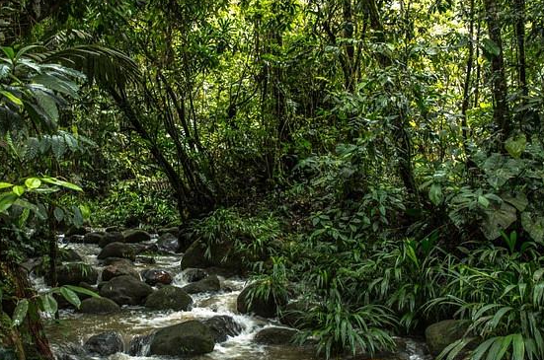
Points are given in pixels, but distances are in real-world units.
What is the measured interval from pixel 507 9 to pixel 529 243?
2670 mm

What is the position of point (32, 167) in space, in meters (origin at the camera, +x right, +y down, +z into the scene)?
(-1.58, -0.09, 3.05)

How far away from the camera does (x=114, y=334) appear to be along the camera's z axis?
5.34 m

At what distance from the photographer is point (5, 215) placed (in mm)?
2419

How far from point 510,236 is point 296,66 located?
488cm

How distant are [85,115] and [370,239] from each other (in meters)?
4.52

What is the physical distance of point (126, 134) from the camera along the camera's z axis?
9.52 m

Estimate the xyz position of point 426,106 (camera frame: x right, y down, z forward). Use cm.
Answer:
(175, -84, 582)

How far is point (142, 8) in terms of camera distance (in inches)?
243

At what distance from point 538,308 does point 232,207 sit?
6.77 m

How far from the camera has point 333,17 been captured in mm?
8754

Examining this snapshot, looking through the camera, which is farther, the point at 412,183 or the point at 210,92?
the point at 210,92

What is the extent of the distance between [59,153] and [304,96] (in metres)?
7.75

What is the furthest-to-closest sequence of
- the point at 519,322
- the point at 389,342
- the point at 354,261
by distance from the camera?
1. the point at 354,261
2. the point at 389,342
3. the point at 519,322

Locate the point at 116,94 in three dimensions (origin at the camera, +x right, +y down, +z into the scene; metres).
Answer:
(-2.73, -1.51, 8.36)

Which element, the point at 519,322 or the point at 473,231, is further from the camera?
the point at 473,231

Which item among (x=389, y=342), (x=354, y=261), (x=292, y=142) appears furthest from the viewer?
(x=292, y=142)

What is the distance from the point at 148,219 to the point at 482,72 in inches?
354

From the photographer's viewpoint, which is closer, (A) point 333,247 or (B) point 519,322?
(B) point 519,322

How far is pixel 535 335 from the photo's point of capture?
11.4ft

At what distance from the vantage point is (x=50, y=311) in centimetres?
207

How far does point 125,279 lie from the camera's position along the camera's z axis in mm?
7208

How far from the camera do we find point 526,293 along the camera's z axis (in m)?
3.73
